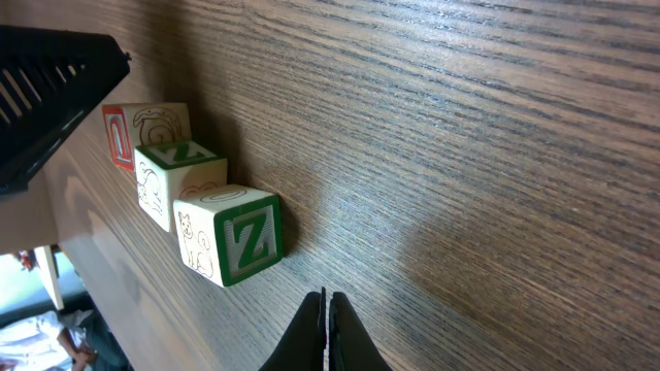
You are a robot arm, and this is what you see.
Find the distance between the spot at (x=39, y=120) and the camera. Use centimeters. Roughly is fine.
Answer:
13 centimeters.
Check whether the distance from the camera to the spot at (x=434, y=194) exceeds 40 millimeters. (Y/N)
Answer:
Y.
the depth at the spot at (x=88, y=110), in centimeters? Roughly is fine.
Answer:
15 centimeters.
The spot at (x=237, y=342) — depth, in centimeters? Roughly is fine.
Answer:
19 centimeters.
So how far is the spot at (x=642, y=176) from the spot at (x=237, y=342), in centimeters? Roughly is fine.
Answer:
19 centimeters.
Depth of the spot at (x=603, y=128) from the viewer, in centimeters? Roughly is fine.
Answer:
6 centimeters.
